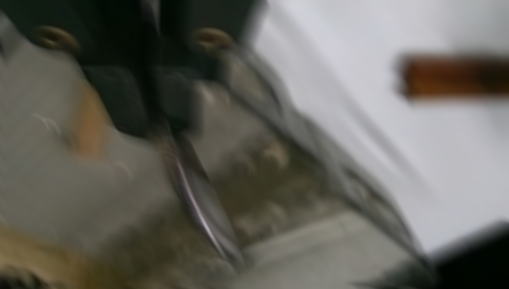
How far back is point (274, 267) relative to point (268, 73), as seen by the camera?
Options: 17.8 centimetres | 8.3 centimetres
17.8 centimetres
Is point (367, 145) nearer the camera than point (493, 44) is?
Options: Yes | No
No
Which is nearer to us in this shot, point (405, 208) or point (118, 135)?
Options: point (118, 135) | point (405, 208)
point (118, 135)
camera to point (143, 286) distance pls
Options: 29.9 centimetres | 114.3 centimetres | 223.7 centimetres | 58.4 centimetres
29.9 centimetres
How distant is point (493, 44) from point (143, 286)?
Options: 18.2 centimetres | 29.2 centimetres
29.2 centimetres
